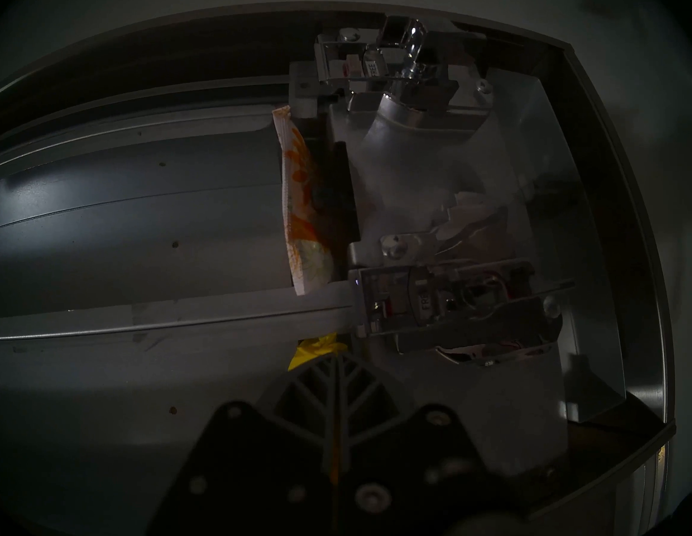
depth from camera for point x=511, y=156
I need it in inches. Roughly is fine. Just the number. 7
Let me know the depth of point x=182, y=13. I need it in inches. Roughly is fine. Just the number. 5
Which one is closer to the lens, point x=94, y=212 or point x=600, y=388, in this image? point x=600, y=388
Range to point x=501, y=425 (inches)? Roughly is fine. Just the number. 5
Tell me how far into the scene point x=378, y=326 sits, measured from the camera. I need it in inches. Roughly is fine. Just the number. 4
